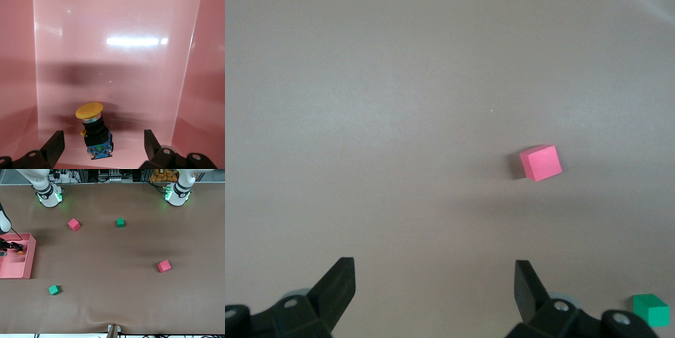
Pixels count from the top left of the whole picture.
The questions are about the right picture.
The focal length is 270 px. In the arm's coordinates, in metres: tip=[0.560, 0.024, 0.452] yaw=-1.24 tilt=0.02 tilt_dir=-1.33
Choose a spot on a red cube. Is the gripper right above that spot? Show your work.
Red cube: at (541, 162)
Where the gripper would land: (443, 181)
Error right in the image ≈ 0.202 m
Error up in the image ≈ 0.041 m
Image right, in the arm's axes = (cos(yaw), sin(yaw)) = (cos(-1.24), sin(-1.24)) = (0.325, -0.946)
Image up, in the arm's axes = (-sin(yaw), cos(yaw)) = (0.946, 0.325)
Move = error right · image right + error up · image up = 0.202 · (0.325, -0.946) + 0.041 · (0.946, 0.325) = (0.104, -0.178) m
Target = tip + move = (0.560, 0.024) + (0.104, -0.178) = (0.664, -0.154) m
Distance to move = √(0.104² + (-0.178)²) = 0.206 m
Lined up (within 0.02 m)? 0.206 ≥ 0.02, so no
